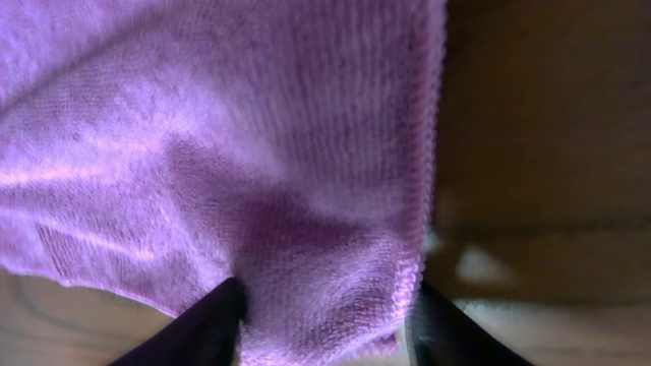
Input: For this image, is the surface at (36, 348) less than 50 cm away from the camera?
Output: yes
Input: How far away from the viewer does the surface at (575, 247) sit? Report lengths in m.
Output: 0.073 m from the camera.
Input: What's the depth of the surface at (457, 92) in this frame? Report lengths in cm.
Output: It's roughly 6.8 cm from the lens.
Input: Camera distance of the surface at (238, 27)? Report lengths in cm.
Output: That's 7.5 cm.
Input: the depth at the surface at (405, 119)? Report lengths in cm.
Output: It's 7.2 cm away.
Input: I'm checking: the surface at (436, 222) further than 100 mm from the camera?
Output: no
